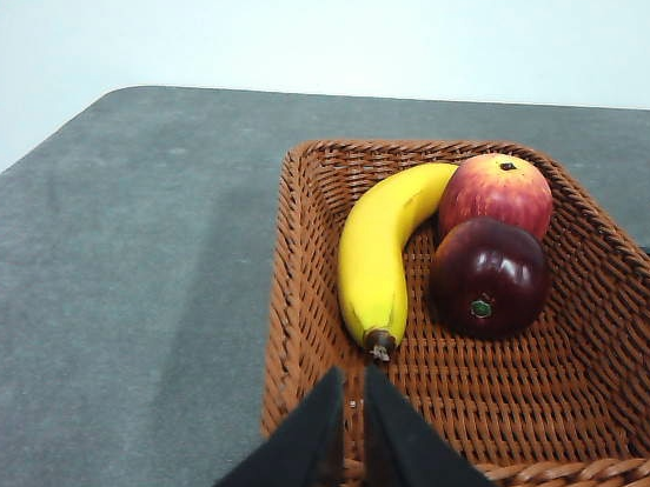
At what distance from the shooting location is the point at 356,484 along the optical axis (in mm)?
173

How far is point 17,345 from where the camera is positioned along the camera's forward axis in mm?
299

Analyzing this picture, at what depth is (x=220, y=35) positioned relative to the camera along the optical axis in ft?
2.222

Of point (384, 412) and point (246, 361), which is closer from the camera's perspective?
point (384, 412)

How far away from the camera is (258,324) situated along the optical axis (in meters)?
0.316

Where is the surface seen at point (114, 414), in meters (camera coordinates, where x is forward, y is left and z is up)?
(0.259, 0.099, -0.081)

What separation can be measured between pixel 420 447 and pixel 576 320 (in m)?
0.244

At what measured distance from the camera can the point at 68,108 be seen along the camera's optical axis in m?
0.724

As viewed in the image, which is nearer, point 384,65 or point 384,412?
point 384,412

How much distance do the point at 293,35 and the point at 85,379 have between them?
52.2 cm

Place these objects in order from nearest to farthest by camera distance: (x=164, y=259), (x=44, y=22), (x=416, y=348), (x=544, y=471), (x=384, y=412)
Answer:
1. (x=384, y=412)
2. (x=544, y=471)
3. (x=416, y=348)
4. (x=164, y=259)
5. (x=44, y=22)

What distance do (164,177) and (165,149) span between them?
0.212 ft

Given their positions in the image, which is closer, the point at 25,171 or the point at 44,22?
the point at 25,171

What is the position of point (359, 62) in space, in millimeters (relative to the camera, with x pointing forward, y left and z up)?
(690, -45, 232)

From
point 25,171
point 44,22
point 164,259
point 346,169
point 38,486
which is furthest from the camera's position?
point 44,22

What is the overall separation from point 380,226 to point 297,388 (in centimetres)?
14.8

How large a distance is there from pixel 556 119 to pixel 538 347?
1.509 ft

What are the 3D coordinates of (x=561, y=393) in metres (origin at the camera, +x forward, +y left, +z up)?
(0.261, -0.118, -0.075)

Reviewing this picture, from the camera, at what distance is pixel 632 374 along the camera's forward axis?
24.6 centimetres

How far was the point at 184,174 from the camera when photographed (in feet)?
1.608

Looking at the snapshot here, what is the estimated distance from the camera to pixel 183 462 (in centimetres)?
23.7

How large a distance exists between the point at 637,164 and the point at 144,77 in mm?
593

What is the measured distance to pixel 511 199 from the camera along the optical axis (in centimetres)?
31.1
